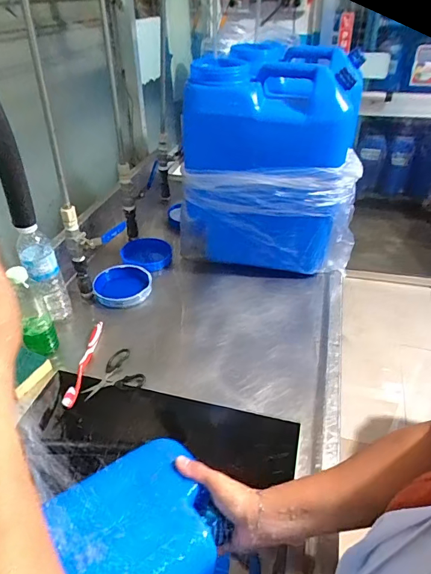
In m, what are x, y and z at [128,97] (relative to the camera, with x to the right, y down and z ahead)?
(-0.266, -0.582, 1.253)

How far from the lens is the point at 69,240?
79.2cm

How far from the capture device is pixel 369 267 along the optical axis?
101.56 inches

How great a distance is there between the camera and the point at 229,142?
86.0cm

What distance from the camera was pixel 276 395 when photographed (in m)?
0.687

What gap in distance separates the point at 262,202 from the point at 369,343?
4.793ft

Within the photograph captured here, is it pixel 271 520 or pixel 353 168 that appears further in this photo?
pixel 353 168

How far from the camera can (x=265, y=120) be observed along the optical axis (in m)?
0.759

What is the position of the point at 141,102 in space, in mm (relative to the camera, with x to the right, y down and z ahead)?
(-231, -574, 1272)

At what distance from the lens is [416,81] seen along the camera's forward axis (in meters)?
1.936

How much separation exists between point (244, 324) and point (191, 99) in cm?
45.4

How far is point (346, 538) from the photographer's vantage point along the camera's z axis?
1.448ft

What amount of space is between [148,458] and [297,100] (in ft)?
2.313

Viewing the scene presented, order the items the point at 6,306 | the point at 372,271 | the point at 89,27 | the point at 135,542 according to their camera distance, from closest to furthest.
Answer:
the point at 6,306
the point at 135,542
the point at 89,27
the point at 372,271

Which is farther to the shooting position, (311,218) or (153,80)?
(153,80)

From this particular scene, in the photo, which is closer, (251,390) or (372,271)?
(251,390)

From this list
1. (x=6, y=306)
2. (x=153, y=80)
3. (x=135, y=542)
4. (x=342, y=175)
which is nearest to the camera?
(x=6, y=306)

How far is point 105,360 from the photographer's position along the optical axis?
2.407 ft

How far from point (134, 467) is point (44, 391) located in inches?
10.83

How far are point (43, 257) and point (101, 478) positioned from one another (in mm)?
415

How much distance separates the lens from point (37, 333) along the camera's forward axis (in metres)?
0.716

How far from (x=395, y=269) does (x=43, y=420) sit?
2.402 meters

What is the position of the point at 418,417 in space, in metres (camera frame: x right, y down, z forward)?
(1.041, 0.670, 2.101)
